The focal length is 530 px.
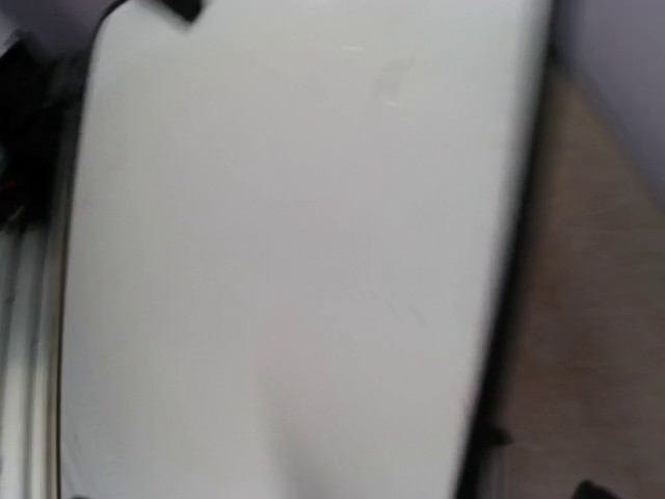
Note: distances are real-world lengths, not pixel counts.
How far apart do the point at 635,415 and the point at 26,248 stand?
63.8cm

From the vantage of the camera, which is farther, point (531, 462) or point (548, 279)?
point (548, 279)

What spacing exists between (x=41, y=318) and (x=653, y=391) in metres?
0.599

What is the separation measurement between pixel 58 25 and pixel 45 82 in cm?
13.8

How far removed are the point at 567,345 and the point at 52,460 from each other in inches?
18.95

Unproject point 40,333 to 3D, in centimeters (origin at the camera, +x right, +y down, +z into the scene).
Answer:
(-27.4, 7.9, 46.6)

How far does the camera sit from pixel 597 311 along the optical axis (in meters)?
0.490

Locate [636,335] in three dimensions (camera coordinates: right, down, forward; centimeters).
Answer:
(30.2, 8.3, 47.1)

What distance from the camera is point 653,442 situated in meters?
0.437

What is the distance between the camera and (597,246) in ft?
1.655

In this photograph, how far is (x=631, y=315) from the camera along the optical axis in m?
0.476

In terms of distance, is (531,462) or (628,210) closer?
(531,462)

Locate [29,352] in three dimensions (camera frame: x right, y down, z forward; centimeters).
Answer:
(-27.9, 9.6, 45.3)

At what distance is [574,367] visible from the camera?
0.476m

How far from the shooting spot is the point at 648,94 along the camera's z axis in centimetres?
55.1

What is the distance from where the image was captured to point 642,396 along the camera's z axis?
45.8 cm

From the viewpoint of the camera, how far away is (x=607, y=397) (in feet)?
1.512

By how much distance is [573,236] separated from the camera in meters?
0.520

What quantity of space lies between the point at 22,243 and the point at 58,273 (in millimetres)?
64

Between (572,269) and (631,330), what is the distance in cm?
8.5
